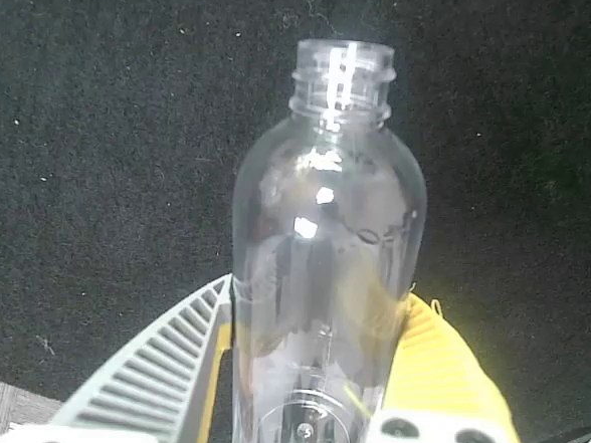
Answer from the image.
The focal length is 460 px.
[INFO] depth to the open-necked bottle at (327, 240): 3.6in.
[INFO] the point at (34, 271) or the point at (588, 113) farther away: The point at (34, 271).
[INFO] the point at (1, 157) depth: 6.9in.
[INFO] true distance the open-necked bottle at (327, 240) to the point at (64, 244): 5.5in.
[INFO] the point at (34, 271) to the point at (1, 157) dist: 1.9in.
